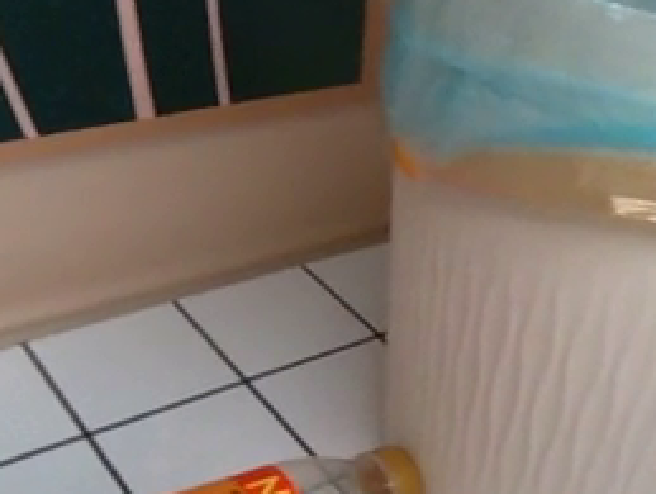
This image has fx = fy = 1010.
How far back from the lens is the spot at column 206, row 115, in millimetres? around 693 millimetres
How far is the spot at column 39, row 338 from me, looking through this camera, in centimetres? around 65.0 centimetres
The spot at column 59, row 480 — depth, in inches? around 21.5 inches
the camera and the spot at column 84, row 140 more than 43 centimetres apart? yes
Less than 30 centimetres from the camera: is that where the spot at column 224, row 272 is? no
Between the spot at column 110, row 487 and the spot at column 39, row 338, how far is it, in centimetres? around 14.4 centimetres
